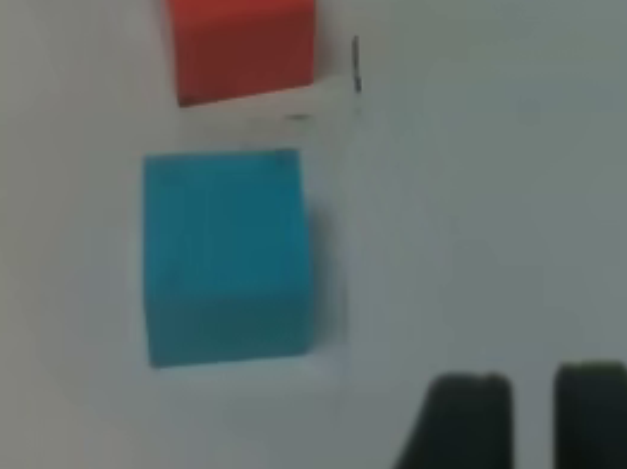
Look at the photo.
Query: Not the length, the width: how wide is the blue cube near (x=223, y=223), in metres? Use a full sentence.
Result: From the image, the width of the blue cube near (x=223, y=223) is estimated at 0.039 m.
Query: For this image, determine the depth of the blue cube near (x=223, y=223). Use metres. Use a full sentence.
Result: From the lens, the blue cube near (x=223, y=223) is about 0.363 m away.
